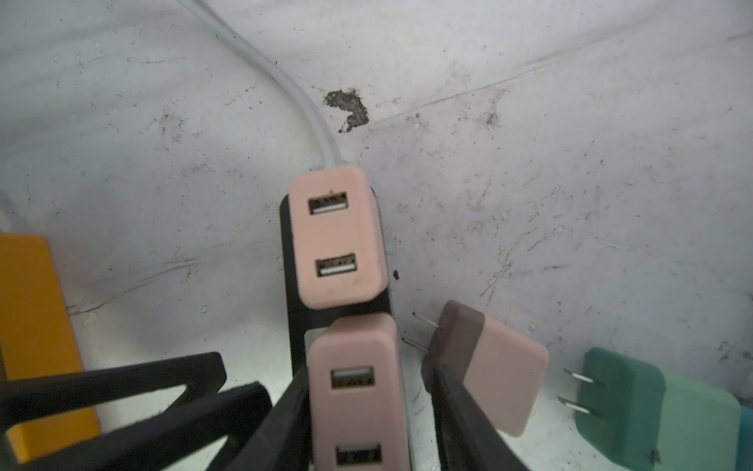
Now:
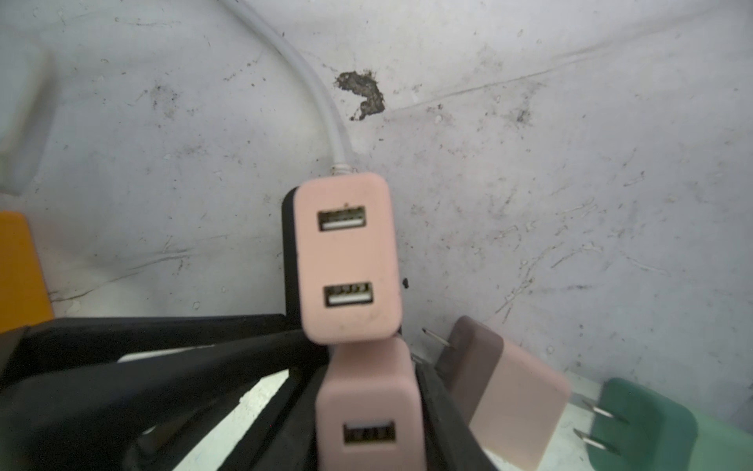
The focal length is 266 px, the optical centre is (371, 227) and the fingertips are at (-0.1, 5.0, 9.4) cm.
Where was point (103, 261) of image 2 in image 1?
[117, 274]
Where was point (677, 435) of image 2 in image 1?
[646, 389]
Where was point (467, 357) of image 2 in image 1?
[452, 333]
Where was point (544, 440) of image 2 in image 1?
[528, 405]
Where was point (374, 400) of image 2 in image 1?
[356, 349]
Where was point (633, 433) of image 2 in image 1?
[611, 394]
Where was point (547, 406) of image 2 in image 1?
[528, 374]
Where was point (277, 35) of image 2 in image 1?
[269, 62]
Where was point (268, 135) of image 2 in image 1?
[265, 150]
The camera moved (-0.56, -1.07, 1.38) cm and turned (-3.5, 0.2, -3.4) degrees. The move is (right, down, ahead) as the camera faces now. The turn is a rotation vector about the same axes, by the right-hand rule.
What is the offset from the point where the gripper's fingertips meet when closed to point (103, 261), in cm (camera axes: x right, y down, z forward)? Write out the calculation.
In image 1: (117, 274)
Lens distortion: small
Corrected for the turn = (117, 274) rotated by (3.5, -0.2, 3.4) degrees = (115, 242)
Parallax in y = 242 − 261 = -19 px
Pixels from centre = 242 − 227 = 15 px
Depth = (focal length × move down − pixels from centre × move ahead) ÷ parallax = (266 × (-1.07) − 15 × 1.38) ÷ (-19) = (-284.62 − 20.7) ÷ (-19) = -305.32 ÷ (-19) = 16.1 cm
Right of the camera ≈ -16.3 cm
Down from the camera ≈ 1.9 cm
Offset = (right, down, depth) − fingertips = (-16.3, 1.9, 16.1) − (-0.1, 5.0, 9.4) = (-16.2, -3.1, 6.7) cm
Between the fingers? no
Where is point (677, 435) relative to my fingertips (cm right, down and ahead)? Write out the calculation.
In image 1: (646, 389)
Lens distortion: small
Corrected for the turn = (646, 389) rotated by (3.5, -0.2, 3.4) degrees = (625, 382)
Parallax in y = 382 − 435 = -53 px
Pixels from centre = 382 − 227 = 155 px
Depth = (focal length × move down − pixels from centre × move ahead) ÷ parallax = (266 × (-1.07) − 155 × 1.38) ÷ (-53) = (-284.62 − 213.9) ÷ (-53) = -498.52 ÷ (-53) = 9.4 cm
Right of the camera ≈ 10.9 cm
Down from the camera ≈ 6.9 cm
Offset = (right, down, depth) − fingertips = (10.9, 6.9, 9.4) − (-0.1, 5.0, 9.4) = (11.0, 1.9, 0.0) cm
Between the fingers? no
